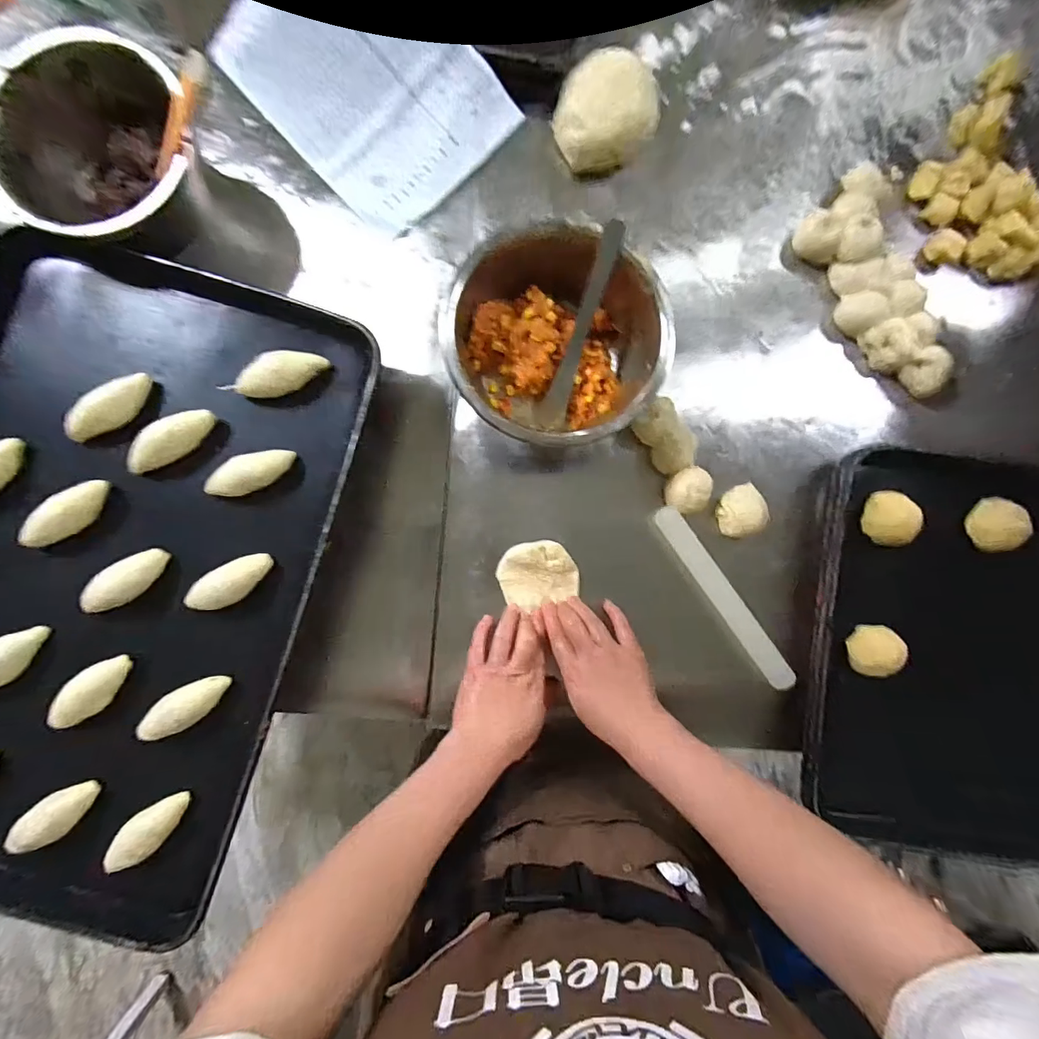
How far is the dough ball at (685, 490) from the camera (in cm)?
50.5
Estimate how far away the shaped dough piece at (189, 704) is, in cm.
42.9
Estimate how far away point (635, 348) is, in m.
0.42
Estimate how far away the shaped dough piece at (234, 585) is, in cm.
45.2
